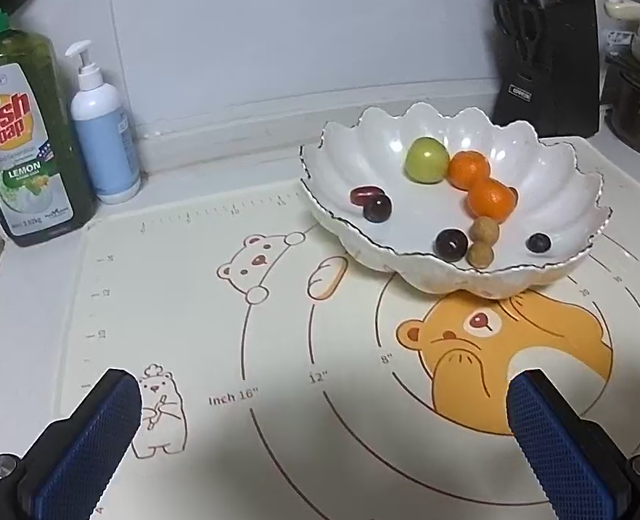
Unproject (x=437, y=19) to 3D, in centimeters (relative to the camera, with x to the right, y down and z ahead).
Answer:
(16.0, -32.5, 52.7)

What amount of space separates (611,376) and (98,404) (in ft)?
1.095

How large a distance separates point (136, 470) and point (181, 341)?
108mm

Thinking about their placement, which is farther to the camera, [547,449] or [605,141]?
[605,141]

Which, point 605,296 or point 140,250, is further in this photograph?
point 140,250

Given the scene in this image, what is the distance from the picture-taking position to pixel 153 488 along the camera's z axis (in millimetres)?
234

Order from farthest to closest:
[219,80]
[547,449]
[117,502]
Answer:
[219,80] > [117,502] > [547,449]

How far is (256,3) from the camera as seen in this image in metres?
0.452

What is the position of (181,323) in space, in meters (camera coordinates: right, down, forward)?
(-0.110, 0.050, 0.338)

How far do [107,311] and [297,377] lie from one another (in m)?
0.177

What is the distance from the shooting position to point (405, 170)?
1.566ft

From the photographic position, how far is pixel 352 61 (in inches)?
21.08

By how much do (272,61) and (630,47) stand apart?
1.988ft

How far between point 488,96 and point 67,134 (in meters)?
0.575

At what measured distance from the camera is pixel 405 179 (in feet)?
1.552

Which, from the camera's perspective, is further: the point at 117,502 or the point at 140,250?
the point at 140,250

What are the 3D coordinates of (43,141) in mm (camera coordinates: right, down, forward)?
(-271, -113, 366)

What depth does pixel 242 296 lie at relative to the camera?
0.359 metres

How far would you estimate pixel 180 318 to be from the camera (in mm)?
343

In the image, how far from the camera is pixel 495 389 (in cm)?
28.2

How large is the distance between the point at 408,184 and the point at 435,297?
15.9 cm

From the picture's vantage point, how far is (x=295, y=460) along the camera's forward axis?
0.250 meters

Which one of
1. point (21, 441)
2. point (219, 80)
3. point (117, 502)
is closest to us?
point (117, 502)
